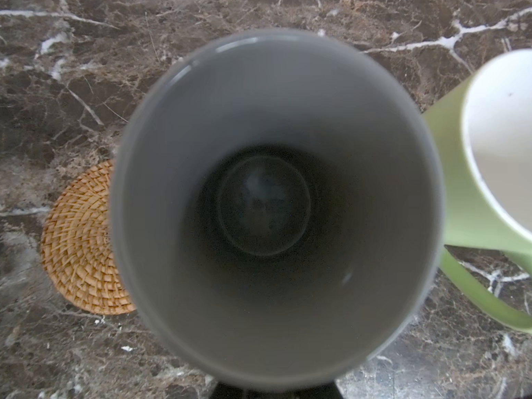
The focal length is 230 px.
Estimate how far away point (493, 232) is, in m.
0.097
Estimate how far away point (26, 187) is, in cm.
17.8
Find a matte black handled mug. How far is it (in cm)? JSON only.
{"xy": [278, 322], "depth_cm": 7.6}
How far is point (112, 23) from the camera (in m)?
0.211
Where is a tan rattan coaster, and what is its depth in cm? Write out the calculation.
Position in the image: (76, 248)
Edges: (72, 182), (92, 312)
Span in the image = √((92 - 72)² + (312 - 182)²) = 132 px
Actual span ≈ 9.1 cm
Distance from the camera = focal length × actual span / span in the image = 230 × 9.1 / 132 = 15.9 cm
